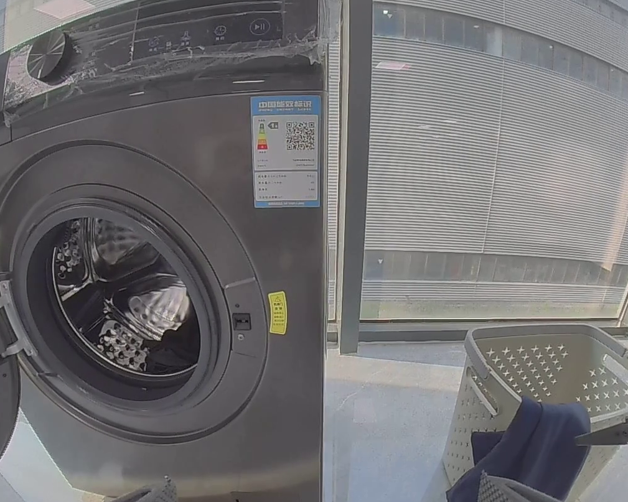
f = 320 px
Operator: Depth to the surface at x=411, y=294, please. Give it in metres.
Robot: The distance from the camera to the surface at x=411, y=294 is 1.233 metres.
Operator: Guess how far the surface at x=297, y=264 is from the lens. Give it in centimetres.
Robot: The distance from the camera to the surface at x=297, y=264 is 35.4 centimetres.
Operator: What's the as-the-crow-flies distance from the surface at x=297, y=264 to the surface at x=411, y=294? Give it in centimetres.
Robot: In the real scene, the surface at x=297, y=264 and the surface at x=411, y=294 are separated by 97.7 centimetres, point to point.
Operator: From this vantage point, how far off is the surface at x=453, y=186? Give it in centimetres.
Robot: Relative to the camera, the surface at x=453, y=186 sits at a depth of 112.3 centimetres.
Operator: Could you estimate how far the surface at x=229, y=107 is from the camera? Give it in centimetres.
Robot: The surface at x=229, y=107 appears at a camera distance of 31.0 centimetres.
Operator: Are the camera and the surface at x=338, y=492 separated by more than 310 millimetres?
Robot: Yes.
